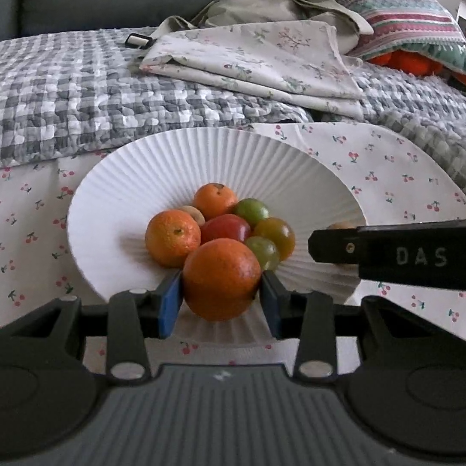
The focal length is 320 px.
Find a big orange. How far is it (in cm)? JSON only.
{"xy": [222, 277], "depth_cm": 13.0}
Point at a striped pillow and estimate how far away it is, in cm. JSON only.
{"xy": [380, 4], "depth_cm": 48.1}
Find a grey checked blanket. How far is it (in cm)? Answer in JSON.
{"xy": [12, 101], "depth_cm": 29.7}
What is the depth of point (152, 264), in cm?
20.4
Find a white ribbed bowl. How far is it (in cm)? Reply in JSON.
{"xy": [149, 167], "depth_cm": 26.7}
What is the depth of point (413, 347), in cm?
6.1
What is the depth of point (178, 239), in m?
0.20
